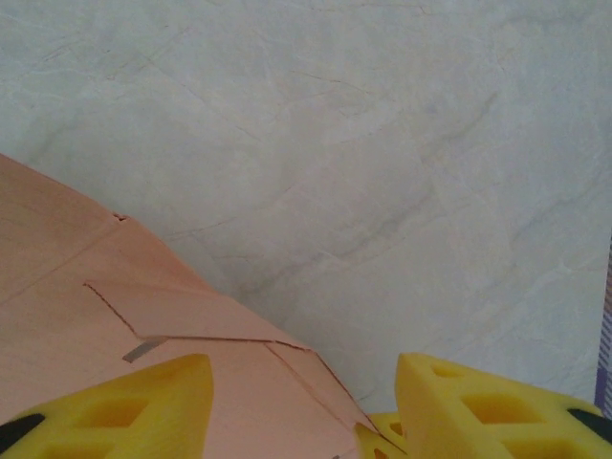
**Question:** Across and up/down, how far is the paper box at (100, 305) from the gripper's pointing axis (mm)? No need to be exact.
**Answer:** left: 87 mm / down: 27 mm

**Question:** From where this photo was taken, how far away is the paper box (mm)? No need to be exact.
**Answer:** 161 mm

